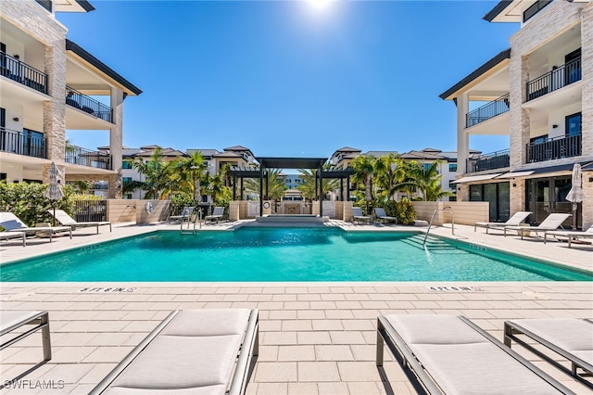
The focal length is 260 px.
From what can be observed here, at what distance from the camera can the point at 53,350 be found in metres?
2.54

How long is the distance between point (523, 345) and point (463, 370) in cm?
83

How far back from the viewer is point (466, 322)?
230 centimetres

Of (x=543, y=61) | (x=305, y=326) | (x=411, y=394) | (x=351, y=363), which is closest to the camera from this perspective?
(x=411, y=394)

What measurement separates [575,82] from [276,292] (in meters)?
16.9

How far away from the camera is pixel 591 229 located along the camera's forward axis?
8.77 metres

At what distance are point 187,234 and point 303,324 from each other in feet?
34.5

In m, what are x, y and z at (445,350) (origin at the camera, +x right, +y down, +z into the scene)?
(1.06, 1.08, 1.87)

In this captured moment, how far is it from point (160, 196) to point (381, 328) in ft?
79.4

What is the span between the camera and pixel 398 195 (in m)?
32.1

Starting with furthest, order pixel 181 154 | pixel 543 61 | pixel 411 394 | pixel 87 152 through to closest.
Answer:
pixel 181 154
pixel 87 152
pixel 543 61
pixel 411 394

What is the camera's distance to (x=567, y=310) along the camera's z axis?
359 centimetres

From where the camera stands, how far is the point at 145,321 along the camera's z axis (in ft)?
10.5

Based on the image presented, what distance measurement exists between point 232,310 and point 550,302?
4556 mm

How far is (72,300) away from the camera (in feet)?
12.6

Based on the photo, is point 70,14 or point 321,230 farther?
point 70,14

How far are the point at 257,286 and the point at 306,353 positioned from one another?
2.14 meters

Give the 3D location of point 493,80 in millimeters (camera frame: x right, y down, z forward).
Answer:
(13392, -7972, 17891)

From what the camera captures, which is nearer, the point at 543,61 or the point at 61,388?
the point at 61,388

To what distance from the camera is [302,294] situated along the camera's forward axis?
164 inches

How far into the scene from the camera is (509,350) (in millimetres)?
1868

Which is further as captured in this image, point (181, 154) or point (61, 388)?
point (181, 154)

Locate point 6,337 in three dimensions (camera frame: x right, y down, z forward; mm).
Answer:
(-3171, 1532, 2871)
